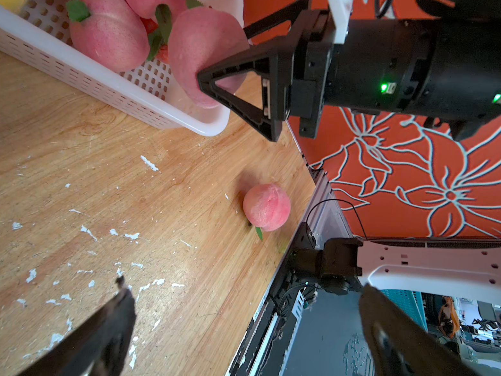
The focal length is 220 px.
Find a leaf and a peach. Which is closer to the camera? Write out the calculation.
Leaf: pixel (77, 8), depth ≈ 20.2 cm
Peach: pixel (265, 201), depth ≈ 35.5 cm
Depths: 20.2 < 35.5
Closer: leaf
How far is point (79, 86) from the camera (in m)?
0.232
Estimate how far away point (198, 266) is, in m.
0.316
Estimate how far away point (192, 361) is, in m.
0.285
